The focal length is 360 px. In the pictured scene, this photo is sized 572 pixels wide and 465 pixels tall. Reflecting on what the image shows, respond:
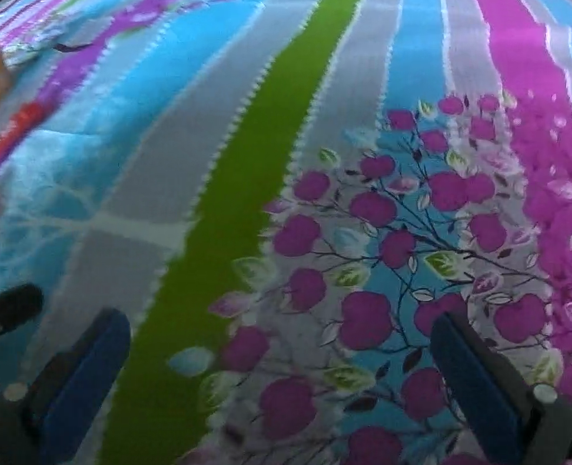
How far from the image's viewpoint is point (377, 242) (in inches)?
6.46

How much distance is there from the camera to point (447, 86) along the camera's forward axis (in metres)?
0.226

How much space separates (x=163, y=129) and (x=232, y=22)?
0.169 meters

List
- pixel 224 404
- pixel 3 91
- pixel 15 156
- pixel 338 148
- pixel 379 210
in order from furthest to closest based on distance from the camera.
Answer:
pixel 3 91 → pixel 15 156 → pixel 338 148 → pixel 379 210 → pixel 224 404

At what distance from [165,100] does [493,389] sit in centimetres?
26.6

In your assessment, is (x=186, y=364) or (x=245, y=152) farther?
(x=245, y=152)

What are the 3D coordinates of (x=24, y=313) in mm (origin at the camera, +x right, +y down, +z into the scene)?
(-131, 42, 144)

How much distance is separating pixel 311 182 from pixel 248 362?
0.098 m

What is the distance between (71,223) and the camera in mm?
187

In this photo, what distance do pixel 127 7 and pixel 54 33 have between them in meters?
0.118

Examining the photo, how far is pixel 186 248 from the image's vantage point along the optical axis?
17.2cm

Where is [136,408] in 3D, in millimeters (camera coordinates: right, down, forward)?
(-60, 73, 127)

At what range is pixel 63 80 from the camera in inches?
11.19

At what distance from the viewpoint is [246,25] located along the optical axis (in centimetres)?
31.0

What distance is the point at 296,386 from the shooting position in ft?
0.426

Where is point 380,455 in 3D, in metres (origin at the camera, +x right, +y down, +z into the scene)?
(0.035, 0.081, 0.110)

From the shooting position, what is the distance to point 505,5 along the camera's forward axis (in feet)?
1.021

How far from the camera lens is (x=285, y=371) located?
134 millimetres

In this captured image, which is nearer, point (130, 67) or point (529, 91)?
point (529, 91)

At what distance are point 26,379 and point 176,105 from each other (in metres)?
0.206

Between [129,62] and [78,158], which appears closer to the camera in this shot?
[78,158]

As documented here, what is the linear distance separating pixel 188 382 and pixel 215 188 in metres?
0.104

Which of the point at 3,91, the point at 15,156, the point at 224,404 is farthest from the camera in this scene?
the point at 3,91
